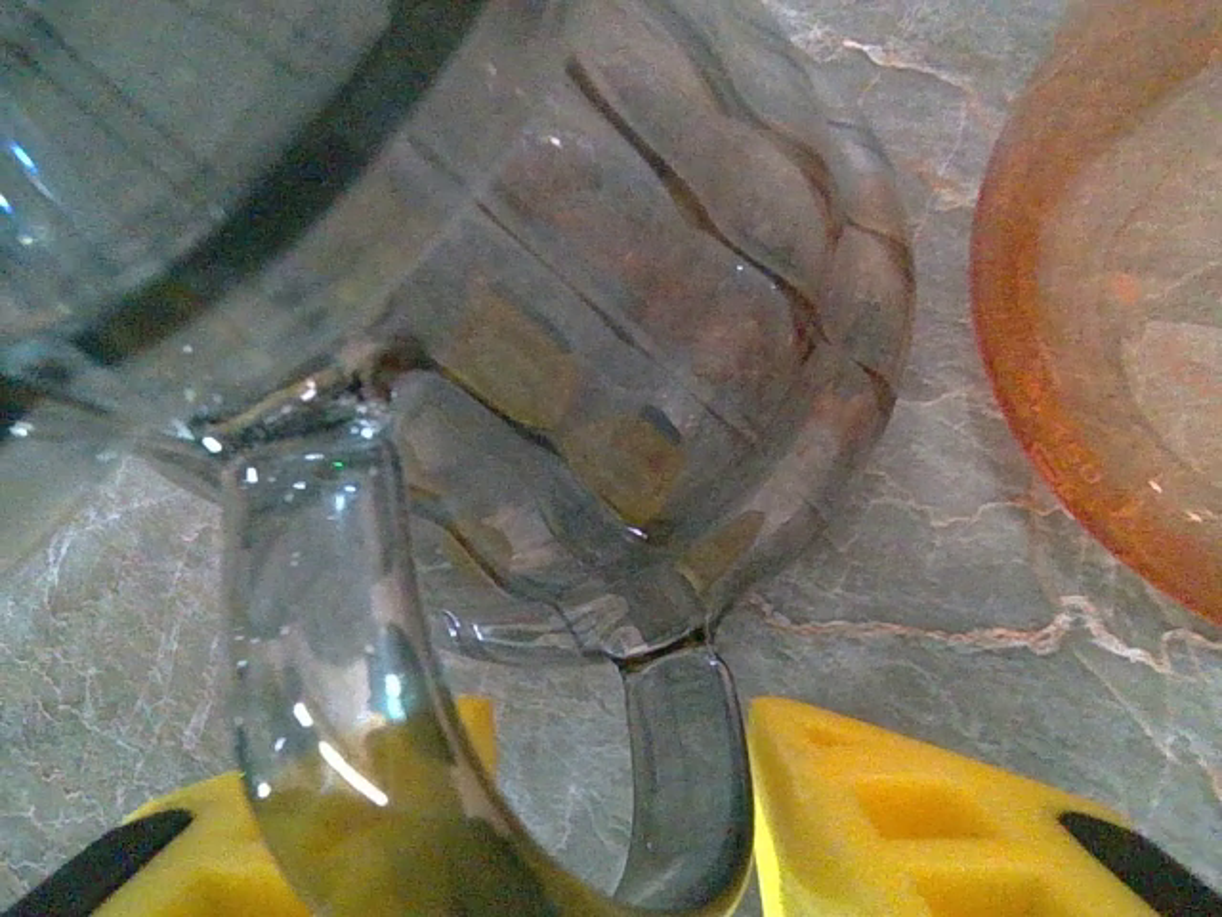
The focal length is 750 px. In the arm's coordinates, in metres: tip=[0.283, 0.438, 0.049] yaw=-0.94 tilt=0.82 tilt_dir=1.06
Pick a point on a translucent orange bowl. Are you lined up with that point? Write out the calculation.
Translucent orange bowl: pixel (1127, 287)
Going straight down, the gripper lands at: (647, 728)
Error right in the image ≈ 0.069 m
Error up in the image ≈ 0.060 m
Image right, in the arm's axes = (cos(yaw), sin(yaw)) = (cos(-0.94), sin(-0.94)) = (0.590, -0.808)
Image up, in the arm's axes = (-sin(yaw), cos(yaw)) = (0.808, 0.590)
Move = error right × image right + error up × image up = 0.069 × (0.590, -0.808) + 0.060 × (0.808, 0.590) = (0.089, -0.020) m
New position = tip + move = (0.283, 0.438) + (0.089, -0.020) = (0.372, 0.418) m
Length of the move = √(0.089² + (-0.020)²) = 0.091 m
Lined up (within 0.02 m)? 0.091 ≥ 0.02, so no
